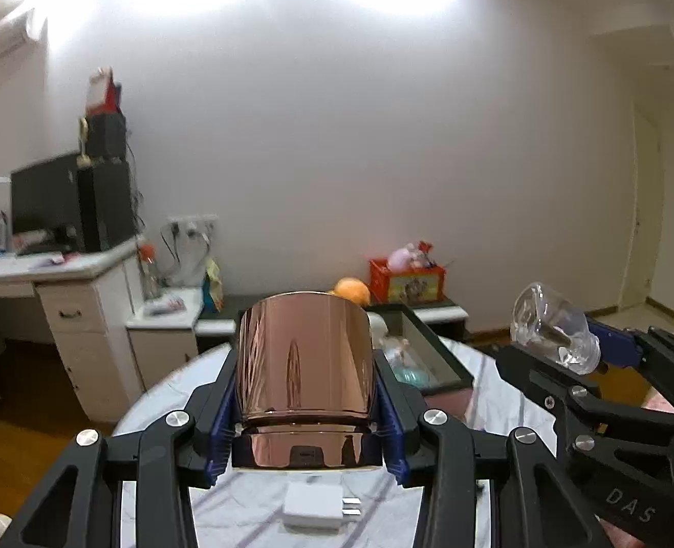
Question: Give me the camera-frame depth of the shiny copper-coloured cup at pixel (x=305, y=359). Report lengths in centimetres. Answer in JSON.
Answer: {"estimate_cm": 8.1}

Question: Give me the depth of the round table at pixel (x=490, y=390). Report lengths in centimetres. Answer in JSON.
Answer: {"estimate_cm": 38.0}

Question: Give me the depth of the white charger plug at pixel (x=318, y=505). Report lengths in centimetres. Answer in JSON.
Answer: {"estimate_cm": 20.9}

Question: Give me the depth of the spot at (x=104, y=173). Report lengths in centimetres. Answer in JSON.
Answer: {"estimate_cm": 95.0}

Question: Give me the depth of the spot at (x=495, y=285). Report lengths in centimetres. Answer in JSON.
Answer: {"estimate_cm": 179.9}

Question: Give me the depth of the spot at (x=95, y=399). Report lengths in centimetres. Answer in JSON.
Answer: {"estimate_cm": 96.3}

